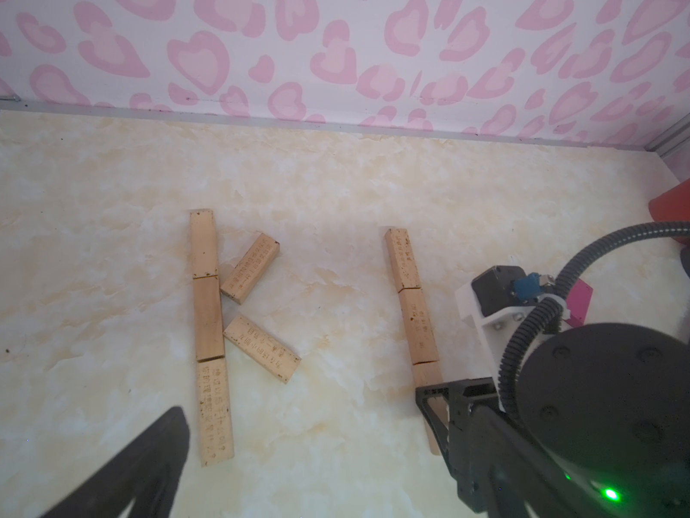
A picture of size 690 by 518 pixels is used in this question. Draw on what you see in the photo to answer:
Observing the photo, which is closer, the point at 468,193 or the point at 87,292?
the point at 87,292

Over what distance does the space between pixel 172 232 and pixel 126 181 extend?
0.087 metres

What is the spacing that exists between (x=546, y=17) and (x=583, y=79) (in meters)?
0.151

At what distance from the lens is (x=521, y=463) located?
0.073 m

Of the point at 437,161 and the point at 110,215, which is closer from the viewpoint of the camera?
the point at 110,215

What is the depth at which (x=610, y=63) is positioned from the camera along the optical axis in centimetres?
47.5

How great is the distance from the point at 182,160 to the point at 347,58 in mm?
257

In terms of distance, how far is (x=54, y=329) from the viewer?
0.810 feet

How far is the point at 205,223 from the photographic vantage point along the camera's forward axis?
311mm

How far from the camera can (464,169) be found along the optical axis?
47.0 cm

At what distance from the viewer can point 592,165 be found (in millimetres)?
553

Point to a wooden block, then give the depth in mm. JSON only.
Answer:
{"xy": [205, 247], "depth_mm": 300}

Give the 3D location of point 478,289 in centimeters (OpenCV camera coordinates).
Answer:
(9.7, 2.1, 21.9)

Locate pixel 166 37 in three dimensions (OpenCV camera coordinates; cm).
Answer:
(-21.7, -25.1, 33.7)

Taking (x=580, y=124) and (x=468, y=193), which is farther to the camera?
(x=580, y=124)

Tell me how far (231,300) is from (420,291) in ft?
0.682

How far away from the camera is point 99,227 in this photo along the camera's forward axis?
29.6 centimetres

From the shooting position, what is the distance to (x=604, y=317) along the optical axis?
0.403 metres
